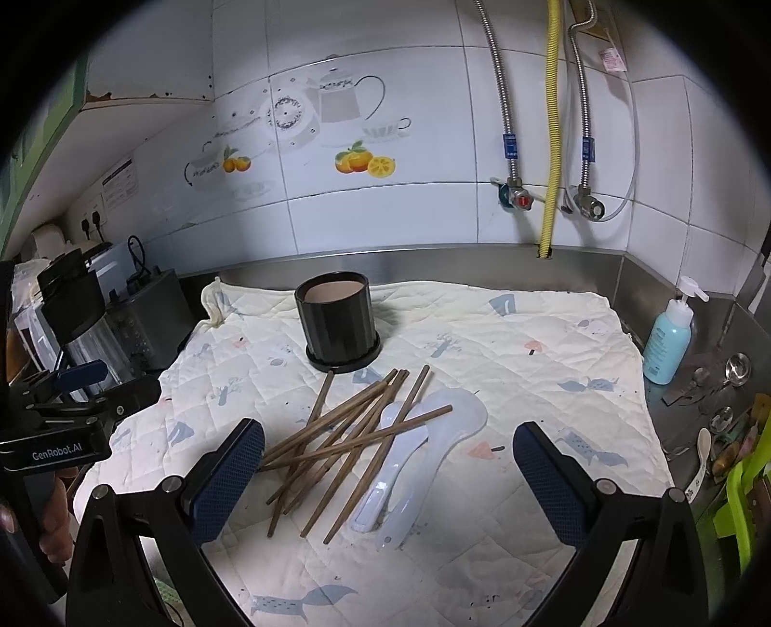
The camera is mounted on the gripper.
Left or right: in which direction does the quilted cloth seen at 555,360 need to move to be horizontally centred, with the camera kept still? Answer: left
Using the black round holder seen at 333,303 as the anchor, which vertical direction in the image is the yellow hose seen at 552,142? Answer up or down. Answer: up
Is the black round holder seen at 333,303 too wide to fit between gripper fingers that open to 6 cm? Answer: yes
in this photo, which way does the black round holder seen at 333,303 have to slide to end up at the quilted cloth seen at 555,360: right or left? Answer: right
